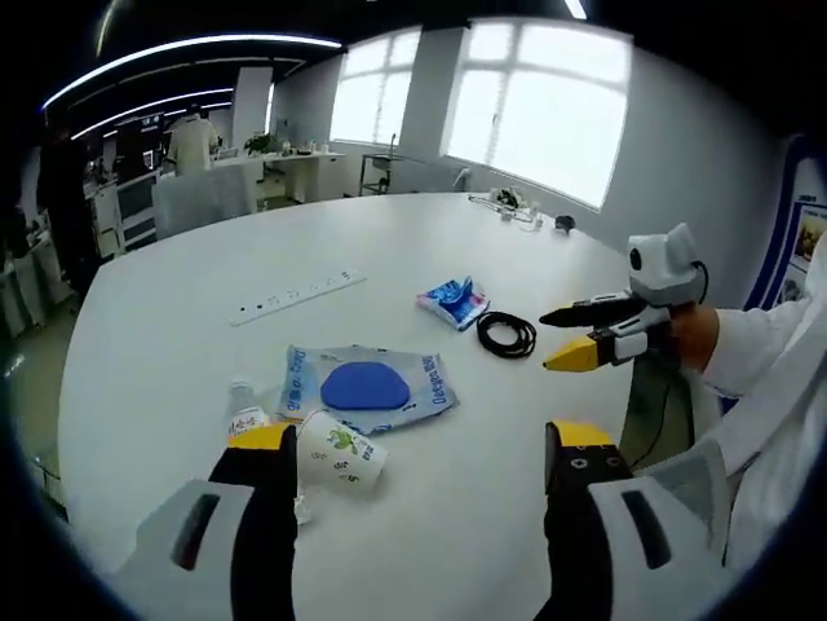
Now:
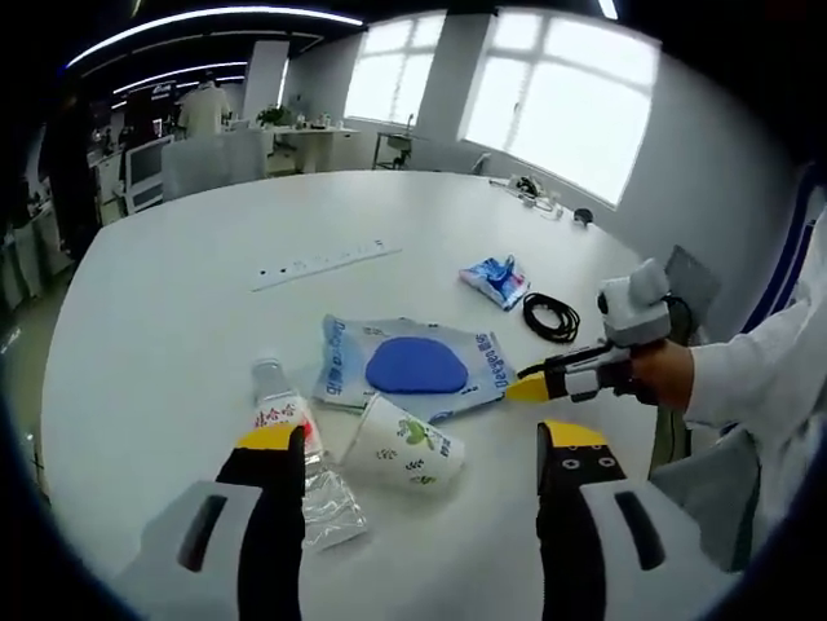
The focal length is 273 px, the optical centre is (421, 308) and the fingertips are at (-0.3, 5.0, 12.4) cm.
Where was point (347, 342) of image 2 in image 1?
[307, 368]
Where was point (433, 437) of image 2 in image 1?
[358, 444]
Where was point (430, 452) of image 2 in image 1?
[354, 456]
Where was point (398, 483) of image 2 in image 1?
[332, 479]
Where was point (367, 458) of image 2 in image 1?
[305, 458]
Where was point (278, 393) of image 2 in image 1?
[245, 409]
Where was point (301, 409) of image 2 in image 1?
[262, 421]
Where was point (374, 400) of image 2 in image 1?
[312, 414]
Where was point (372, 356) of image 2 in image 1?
[326, 379]
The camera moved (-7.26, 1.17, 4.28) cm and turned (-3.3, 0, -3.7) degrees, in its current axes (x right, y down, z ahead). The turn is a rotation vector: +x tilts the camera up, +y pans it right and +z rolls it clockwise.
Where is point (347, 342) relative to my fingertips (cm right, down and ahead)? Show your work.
Match in image 1: (307, 368)
Lens distortion: too large to triangulate
Depth ≈ 28.5 cm
Right of the camera ≈ -7.9 cm
Down from the camera ≈ 3.6 cm
Offset = (right, down, depth) − fingertips = (-7.9, 3.6, 28.5) − (-0.3, 5.0, 12.4) = (-7.6, -1.4, 16.1) cm
Between the fingers? no
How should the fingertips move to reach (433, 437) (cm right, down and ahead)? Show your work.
Match in image 1: (358, 444)
Lens distortion: too large to triangulate
Depth ≈ 18.3 cm
Right of the camera ≈ 0.9 cm
Down from the camera ≈ 9.4 cm
Offset = (right, down, depth) − fingertips = (0.9, 9.4, 18.3) − (-0.3, 5.0, 12.4) = (1.2, 4.4, 5.9) cm
Between the fingers? no
